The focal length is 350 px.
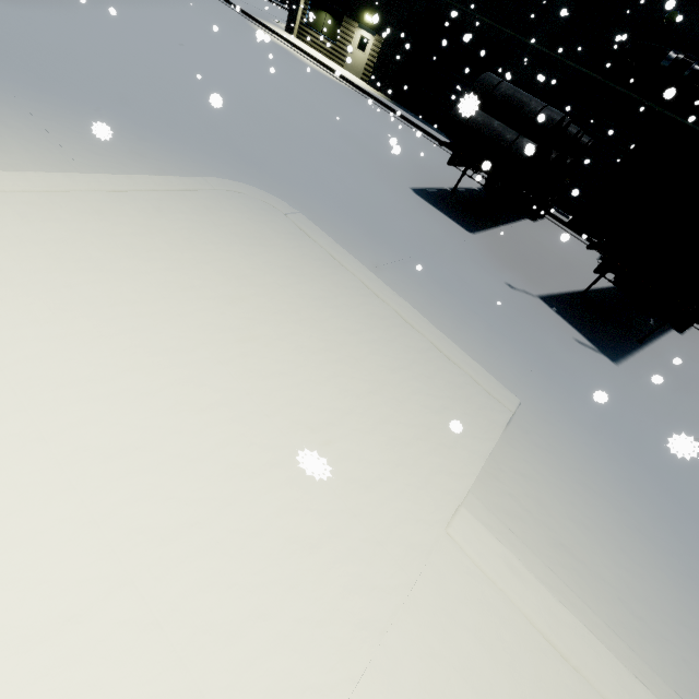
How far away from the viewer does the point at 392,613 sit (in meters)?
2.24

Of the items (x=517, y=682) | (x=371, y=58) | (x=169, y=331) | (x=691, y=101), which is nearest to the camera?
(x=517, y=682)

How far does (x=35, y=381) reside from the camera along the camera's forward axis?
2.34 m

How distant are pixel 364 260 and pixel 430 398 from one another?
307cm

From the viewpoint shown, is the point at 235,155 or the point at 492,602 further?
the point at 235,155

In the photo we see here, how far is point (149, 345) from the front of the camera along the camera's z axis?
9.43 ft

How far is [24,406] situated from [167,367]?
869 mm

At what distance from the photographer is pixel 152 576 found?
1.90 metres

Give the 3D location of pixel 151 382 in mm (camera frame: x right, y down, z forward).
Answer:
(-1509, 254, 2660)

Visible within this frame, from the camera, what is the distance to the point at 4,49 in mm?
6078

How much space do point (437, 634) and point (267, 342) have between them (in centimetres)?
262

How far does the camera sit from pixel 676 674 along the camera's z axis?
3.04m

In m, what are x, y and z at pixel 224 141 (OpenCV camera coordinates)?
(-2.56, -4.26, 7.16)

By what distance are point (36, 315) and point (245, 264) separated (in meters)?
2.00

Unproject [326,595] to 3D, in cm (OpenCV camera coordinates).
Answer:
(-14, 152, 215)

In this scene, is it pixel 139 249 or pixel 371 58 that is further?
pixel 371 58

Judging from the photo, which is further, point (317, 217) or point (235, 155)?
point (235, 155)

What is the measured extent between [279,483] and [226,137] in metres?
7.59

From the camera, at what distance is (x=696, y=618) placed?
355 centimetres

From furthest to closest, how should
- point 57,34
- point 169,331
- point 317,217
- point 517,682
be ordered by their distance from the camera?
point 57,34 > point 317,217 > point 169,331 > point 517,682

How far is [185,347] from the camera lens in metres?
3.00

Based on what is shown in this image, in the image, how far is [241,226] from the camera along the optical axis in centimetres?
467

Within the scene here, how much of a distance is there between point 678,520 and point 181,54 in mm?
15645
